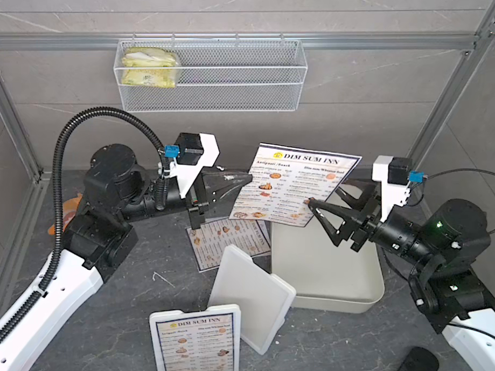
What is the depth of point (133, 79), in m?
0.884
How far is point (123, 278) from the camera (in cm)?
99.6
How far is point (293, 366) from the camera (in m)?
0.854
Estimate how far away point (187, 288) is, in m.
0.976
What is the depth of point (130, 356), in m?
0.871
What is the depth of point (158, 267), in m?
1.012
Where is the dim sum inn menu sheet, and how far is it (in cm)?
(200, 347), 76.7 cm
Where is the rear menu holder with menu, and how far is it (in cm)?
(265, 299), 75.2 cm
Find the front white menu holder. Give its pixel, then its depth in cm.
(204, 344), 76.3 cm
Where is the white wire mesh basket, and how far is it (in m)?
(267, 78), 0.906 m
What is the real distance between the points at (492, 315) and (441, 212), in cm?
14.4
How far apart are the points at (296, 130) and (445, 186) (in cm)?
45.4
